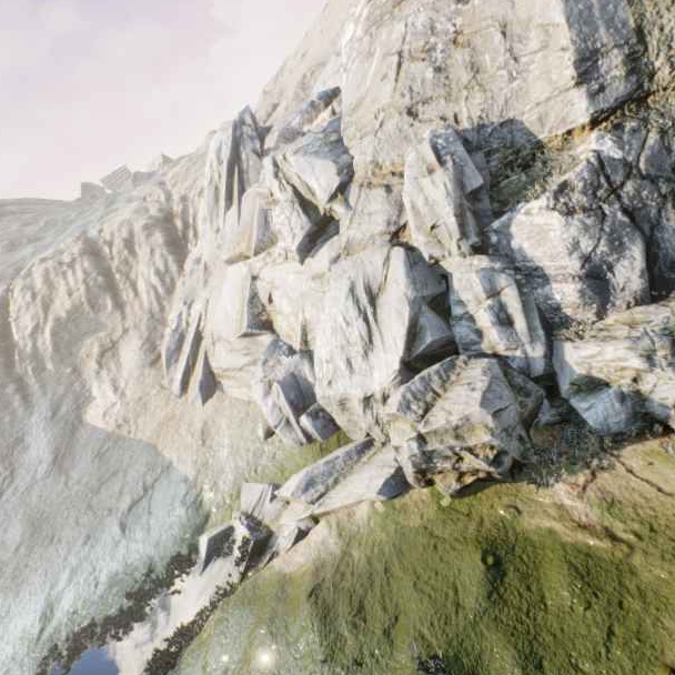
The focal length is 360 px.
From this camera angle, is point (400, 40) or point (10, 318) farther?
point (10, 318)

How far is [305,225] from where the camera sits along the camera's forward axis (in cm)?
1530

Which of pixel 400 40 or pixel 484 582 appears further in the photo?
pixel 400 40

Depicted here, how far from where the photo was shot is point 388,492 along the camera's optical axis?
10196 millimetres

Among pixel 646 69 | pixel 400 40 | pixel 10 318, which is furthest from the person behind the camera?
pixel 10 318

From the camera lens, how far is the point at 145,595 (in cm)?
1293

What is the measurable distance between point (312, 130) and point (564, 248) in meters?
13.3

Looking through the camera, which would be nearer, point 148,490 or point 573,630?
point 573,630

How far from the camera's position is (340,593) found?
28.4 feet

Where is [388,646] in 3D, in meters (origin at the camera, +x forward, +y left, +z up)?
(7.09, -1.00, -6.07)

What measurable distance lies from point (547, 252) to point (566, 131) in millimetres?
3333

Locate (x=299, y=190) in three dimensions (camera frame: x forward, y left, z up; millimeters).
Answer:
(15724, 1695, 6577)

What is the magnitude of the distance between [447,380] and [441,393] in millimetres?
456

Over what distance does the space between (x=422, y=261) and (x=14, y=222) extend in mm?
81463

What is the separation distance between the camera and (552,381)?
9874 mm

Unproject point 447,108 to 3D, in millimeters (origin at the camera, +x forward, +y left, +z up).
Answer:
(11831, -3732, 7745)

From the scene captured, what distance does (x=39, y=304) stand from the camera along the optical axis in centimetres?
3107

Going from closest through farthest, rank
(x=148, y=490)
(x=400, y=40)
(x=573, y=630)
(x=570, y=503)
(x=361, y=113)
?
(x=573, y=630)
(x=570, y=503)
(x=400, y=40)
(x=361, y=113)
(x=148, y=490)

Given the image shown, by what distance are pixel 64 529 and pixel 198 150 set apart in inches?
2267

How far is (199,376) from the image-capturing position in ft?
67.4

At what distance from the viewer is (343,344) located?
12505mm

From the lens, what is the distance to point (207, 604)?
38.0ft

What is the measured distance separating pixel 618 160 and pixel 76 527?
25.6 metres
